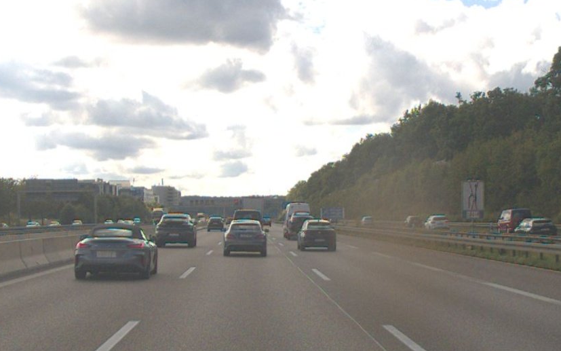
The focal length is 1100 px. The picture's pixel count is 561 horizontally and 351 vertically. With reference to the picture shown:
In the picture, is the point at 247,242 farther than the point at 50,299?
Yes

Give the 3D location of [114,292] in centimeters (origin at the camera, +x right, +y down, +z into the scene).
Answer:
(-339, 228, 2239)

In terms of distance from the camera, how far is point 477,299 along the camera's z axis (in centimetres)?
2104

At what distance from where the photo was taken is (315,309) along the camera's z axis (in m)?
18.8

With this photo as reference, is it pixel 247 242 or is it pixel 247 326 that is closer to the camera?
pixel 247 326

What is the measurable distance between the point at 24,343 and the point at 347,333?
14.3ft

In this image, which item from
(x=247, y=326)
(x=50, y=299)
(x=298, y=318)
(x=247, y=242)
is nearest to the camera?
(x=247, y=326)

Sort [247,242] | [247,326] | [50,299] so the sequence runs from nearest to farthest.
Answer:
[247,326] < [50,299] < [247,242]

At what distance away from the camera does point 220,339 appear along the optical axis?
13925mm

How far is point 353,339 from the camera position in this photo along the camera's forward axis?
14.2m

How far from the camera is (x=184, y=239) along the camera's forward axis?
54521 mm

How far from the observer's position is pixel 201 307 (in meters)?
18.8

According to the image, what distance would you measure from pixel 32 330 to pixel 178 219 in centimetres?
3961

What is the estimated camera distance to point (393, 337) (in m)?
14.2

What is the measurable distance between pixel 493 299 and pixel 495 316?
11.0 feet

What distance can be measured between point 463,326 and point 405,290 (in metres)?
7.96

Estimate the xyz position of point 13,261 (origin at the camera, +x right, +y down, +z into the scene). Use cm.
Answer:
(-721, 221, 2952)

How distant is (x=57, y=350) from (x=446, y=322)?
645cm

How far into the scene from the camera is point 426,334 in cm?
1472

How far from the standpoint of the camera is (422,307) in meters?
19.3

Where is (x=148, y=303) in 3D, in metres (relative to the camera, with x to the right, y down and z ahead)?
(-2.38, 2.18, 19.61)

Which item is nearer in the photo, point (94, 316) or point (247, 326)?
point (247, 326)

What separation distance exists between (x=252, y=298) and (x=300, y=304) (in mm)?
1528
